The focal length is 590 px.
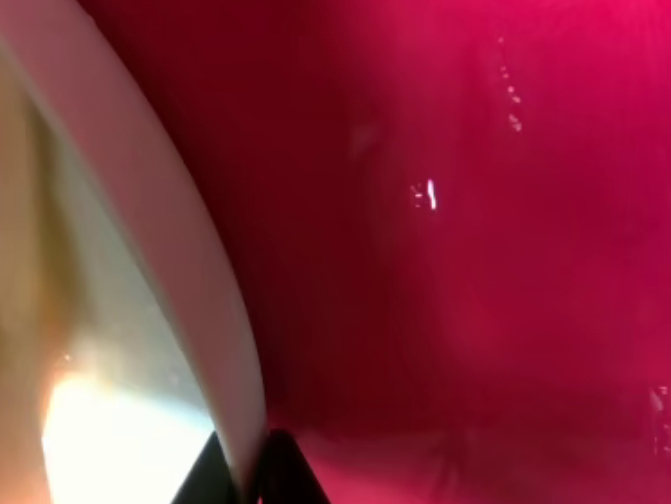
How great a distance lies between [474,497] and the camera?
8.8cm

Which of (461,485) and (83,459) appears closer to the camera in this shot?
(461,485)

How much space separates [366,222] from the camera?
71 mm

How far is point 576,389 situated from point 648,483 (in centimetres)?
1.4

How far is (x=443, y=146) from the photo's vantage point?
0.204 feet

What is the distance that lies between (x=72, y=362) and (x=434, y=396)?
0.073 meters

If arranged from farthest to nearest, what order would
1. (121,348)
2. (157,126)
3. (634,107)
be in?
(121,348), (157,126), (634,107)

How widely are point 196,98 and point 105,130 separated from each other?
0.013 metres

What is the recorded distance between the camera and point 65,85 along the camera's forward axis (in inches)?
2.67

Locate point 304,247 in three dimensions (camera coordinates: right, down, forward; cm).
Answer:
(-0.4, -0.1, 7.8)

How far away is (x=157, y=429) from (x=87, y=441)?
0.021 meters

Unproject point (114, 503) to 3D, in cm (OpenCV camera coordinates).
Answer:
(-4.9, 5.5, 12.3)

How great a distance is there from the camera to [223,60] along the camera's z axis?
0.069m

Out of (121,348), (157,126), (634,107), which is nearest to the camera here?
(634,107)

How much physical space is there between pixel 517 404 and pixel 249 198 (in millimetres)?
42

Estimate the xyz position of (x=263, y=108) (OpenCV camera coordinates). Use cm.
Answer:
(-0.9, -1.7, 7.0)

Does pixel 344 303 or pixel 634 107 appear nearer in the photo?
pixel 634 107

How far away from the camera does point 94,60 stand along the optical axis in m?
0.073

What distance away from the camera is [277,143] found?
72 mm

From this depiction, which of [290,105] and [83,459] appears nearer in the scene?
[290,105]

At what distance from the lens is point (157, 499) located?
0.118 m

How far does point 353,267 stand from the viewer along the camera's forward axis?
7.6 centimetres

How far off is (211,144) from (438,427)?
50 millimetres
